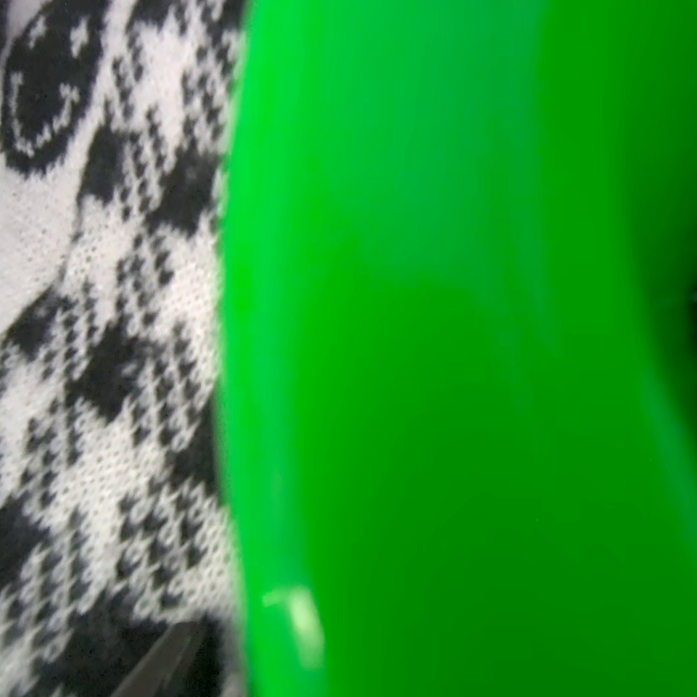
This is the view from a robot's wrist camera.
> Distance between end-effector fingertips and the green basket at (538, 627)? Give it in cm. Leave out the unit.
6.3
